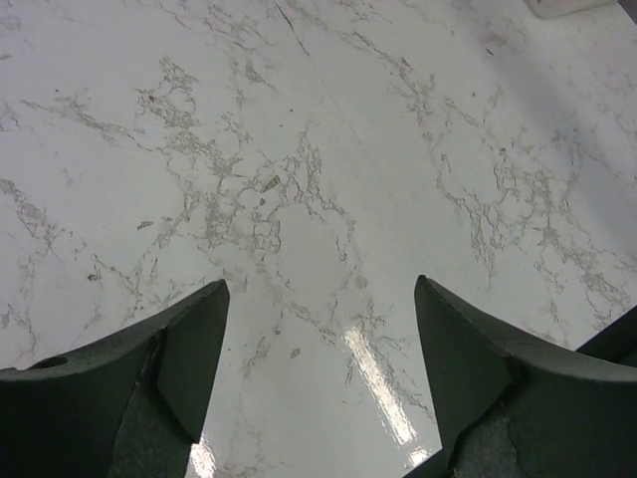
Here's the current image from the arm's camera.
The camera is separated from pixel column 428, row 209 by 42.6cm.
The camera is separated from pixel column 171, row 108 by 40.6cm.
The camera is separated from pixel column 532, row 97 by 50.6cm.
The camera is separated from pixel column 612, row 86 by 54.2cm.
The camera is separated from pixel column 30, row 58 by 39.5cm.
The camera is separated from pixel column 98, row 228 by 35.6cm.
